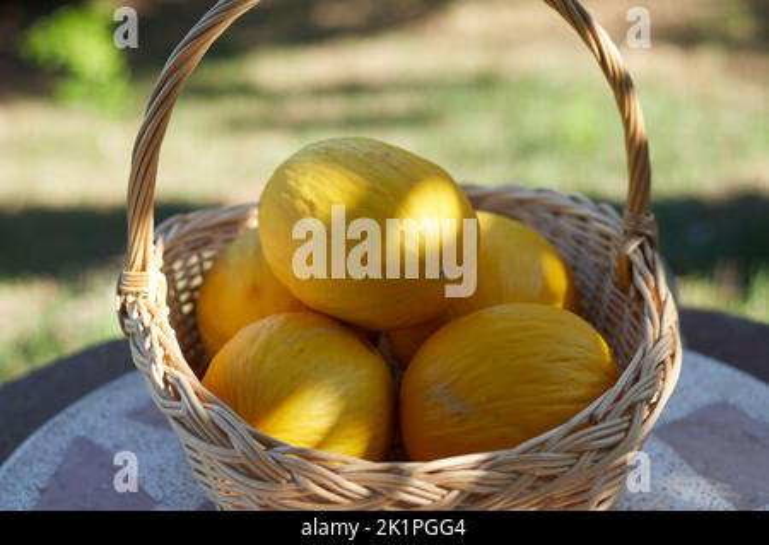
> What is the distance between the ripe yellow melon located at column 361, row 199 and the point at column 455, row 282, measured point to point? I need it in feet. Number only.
0.4
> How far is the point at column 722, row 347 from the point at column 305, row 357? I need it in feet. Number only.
1.9
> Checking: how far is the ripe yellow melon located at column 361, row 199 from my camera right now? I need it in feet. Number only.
4.0
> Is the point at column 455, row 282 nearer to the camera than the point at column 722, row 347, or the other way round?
point at column 455, row 282
